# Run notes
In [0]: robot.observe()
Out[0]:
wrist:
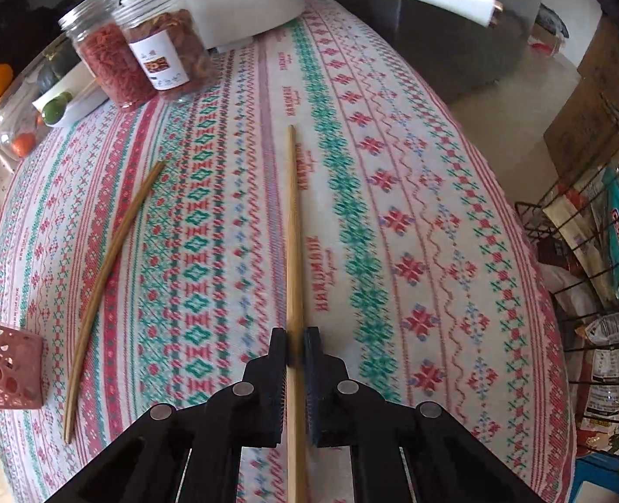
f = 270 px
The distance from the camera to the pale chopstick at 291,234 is 0.143 meters.
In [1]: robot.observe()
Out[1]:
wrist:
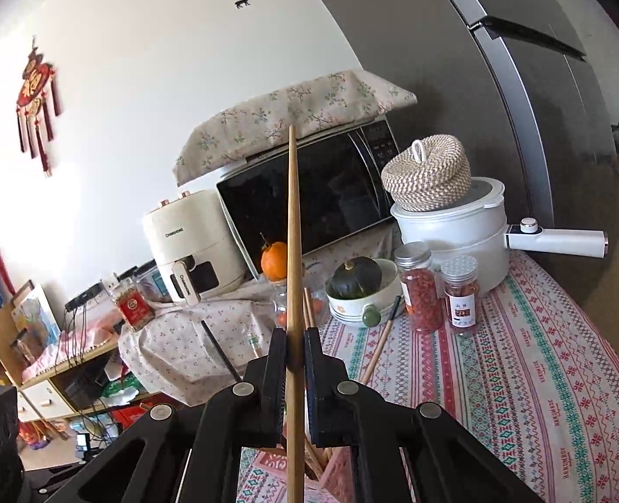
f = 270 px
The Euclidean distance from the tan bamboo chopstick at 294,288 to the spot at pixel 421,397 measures 0.289 meters.
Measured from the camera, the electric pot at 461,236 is 0.378 meters away.
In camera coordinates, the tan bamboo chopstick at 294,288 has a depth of 0.130 meters.
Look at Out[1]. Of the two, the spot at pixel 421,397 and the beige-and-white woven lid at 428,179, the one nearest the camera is the spot at pixel 421,397.
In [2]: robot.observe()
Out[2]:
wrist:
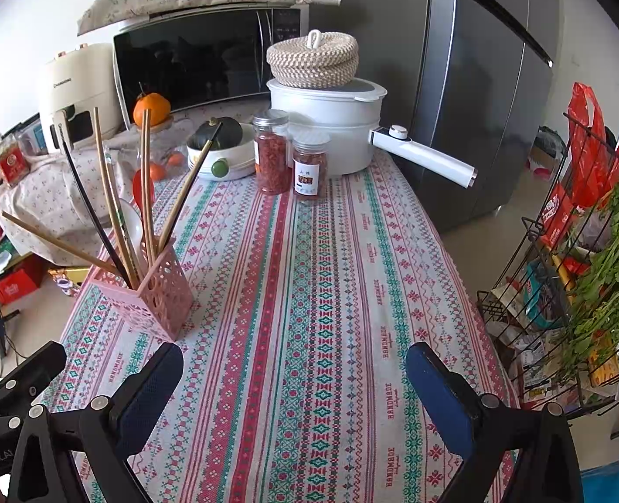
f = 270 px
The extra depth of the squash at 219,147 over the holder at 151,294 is 0.244 meters.
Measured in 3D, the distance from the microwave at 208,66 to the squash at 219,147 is 0.247 meters.
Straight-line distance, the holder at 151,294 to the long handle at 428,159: 0.459 meters.
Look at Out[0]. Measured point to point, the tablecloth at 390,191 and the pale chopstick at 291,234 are 0.064 meters apart.
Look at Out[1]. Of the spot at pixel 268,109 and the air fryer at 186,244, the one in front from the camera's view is the spot at pixel 268,109.
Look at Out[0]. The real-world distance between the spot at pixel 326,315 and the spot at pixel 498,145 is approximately 0.729 meters.
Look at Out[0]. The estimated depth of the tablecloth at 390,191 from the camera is 0.152 meters.
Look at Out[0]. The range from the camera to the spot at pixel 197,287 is 0.139 meters.
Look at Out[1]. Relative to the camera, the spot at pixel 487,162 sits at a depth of 0.525 meters.
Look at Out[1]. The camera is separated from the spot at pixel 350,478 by 0.194 meters.
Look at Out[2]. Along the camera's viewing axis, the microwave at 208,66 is 0.484 meters out.
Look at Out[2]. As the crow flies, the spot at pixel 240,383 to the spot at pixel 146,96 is 0.531 meters.
